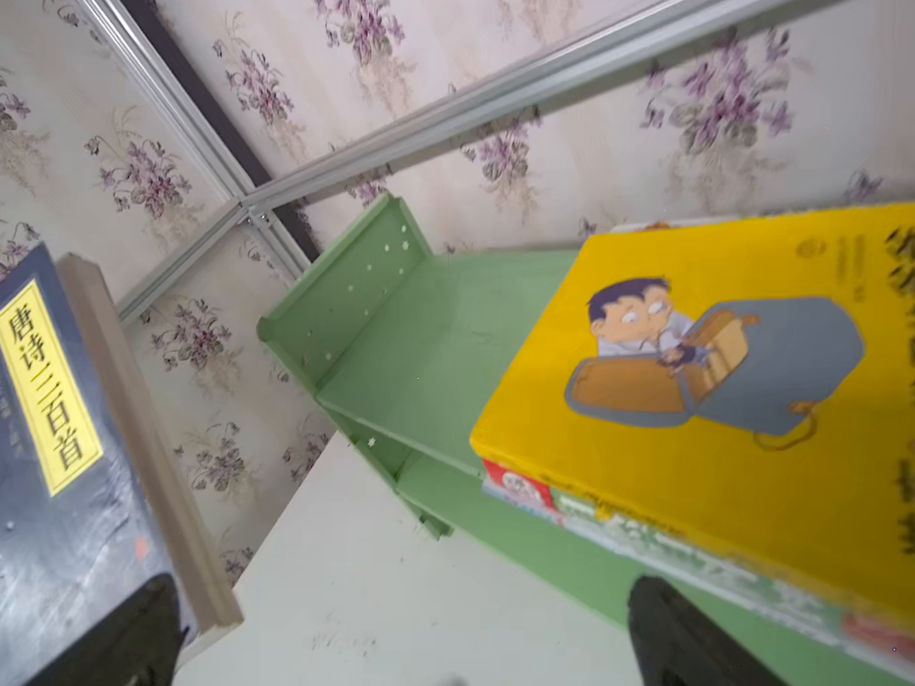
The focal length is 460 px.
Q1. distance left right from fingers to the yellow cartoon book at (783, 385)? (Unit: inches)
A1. right 5.5 inches

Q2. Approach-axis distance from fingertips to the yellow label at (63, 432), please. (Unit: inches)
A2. roughly 4.2 inches

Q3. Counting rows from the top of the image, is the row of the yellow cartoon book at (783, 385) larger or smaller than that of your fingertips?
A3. smaller

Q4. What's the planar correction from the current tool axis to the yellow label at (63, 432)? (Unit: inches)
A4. left 6.1 inches, down 1.7 inches

